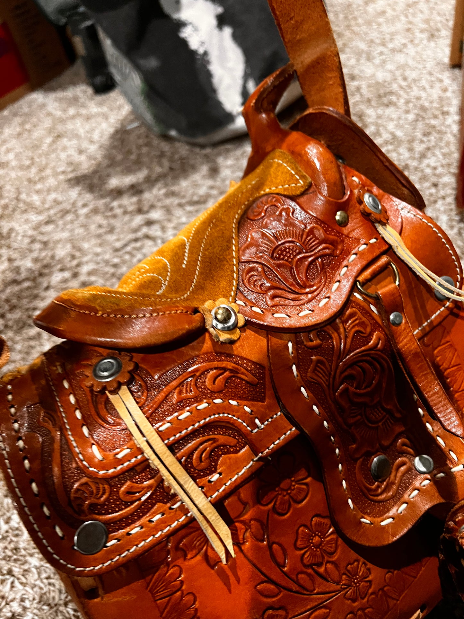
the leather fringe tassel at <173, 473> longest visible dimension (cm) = 7.7
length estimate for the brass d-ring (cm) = 2.0
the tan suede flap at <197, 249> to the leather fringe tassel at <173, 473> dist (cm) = 11.6
